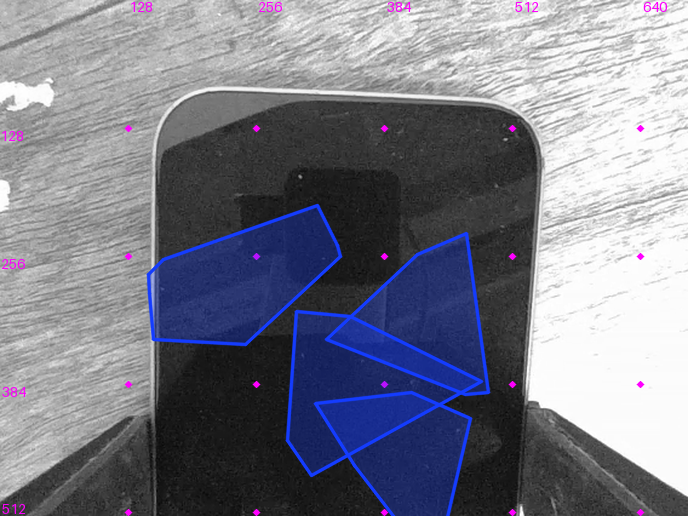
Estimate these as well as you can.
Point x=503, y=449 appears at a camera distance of 8.9 cm.
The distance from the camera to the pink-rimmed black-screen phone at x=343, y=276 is 8.4 cm.
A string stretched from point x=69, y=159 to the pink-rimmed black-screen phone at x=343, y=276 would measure 5.8 cm.
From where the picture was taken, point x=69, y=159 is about 9.0 cm away.
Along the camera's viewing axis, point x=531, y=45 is 9.1 cm out.
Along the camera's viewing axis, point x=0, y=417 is 9.4 cm out.
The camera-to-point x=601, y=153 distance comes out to 9.4 cm.
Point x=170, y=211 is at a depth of 8.1 cm.
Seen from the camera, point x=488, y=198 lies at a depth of 8.4 cm.
